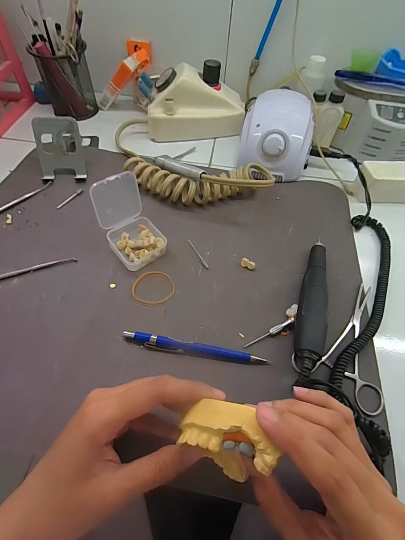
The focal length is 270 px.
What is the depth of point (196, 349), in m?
0.254
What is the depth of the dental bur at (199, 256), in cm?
32.5
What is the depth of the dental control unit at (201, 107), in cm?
45.6
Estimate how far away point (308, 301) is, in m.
0.268
